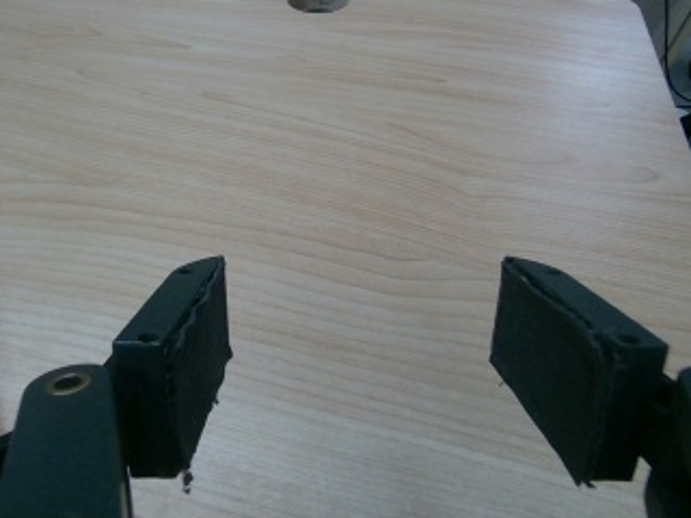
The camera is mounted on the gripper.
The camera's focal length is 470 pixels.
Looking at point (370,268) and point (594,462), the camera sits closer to point (594,462).
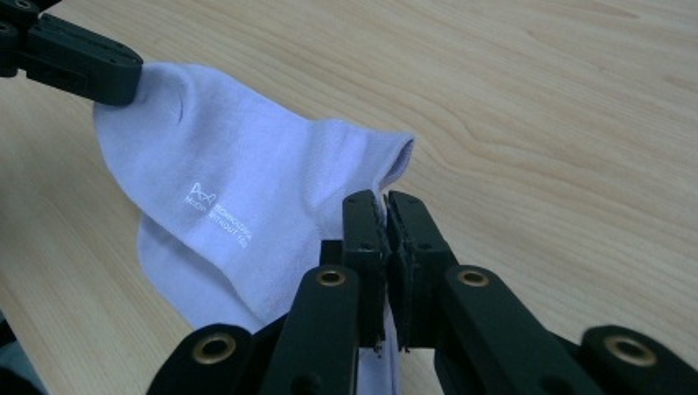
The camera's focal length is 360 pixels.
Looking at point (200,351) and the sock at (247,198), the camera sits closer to point (200,351).
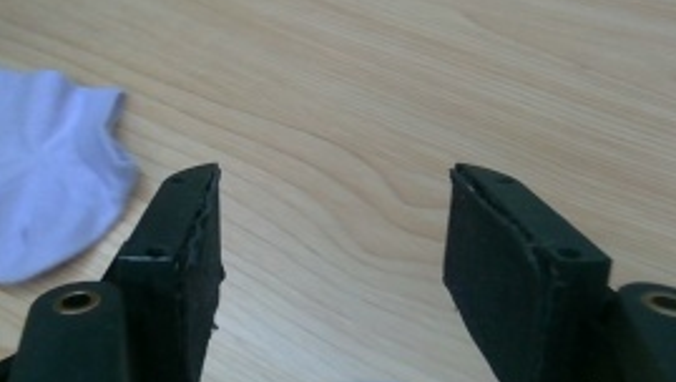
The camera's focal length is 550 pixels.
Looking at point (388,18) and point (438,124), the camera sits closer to point (438,124).
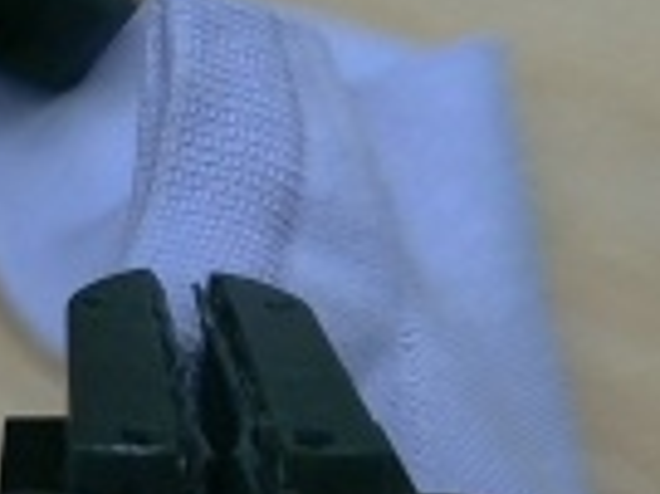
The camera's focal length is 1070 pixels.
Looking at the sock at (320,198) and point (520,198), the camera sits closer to the sock at (320,198).
